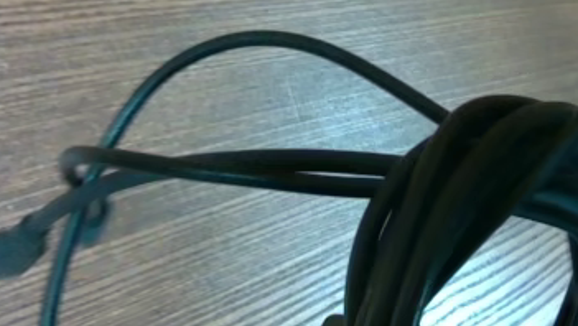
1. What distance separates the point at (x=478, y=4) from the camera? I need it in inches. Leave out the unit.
12.2
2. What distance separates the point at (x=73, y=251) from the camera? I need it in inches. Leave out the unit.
8.1
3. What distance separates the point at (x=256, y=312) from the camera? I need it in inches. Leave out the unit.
9.5
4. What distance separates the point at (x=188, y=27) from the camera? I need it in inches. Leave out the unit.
9.0
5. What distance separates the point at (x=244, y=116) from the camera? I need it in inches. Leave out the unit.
9.4
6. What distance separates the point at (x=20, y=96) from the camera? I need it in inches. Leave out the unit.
7.9
